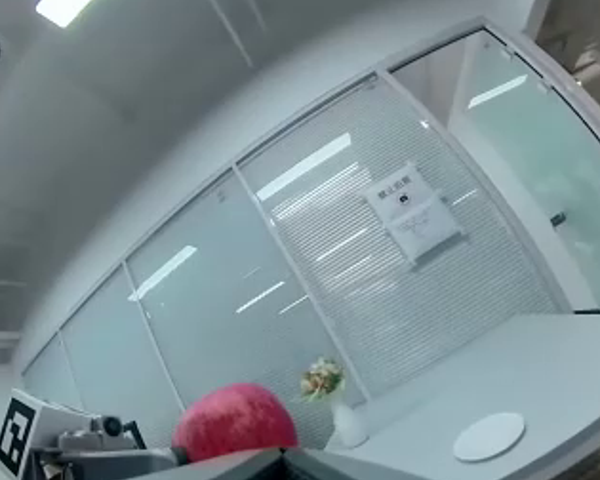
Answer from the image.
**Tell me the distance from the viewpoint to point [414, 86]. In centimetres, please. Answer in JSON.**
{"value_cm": 181.1}

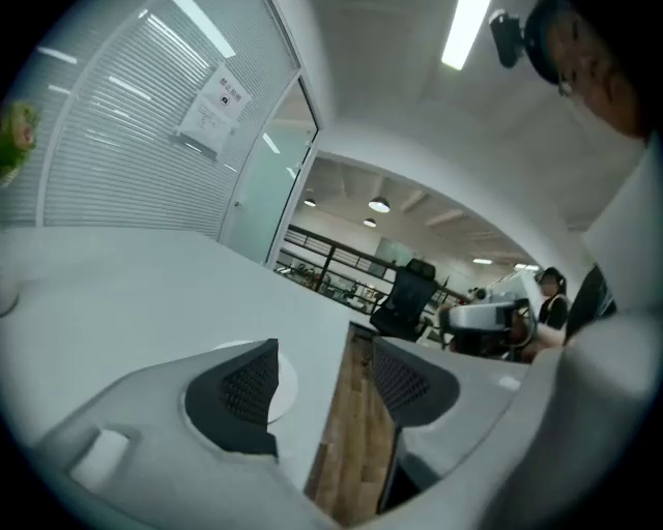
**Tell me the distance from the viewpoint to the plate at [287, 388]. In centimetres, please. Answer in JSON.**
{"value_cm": 20.2}

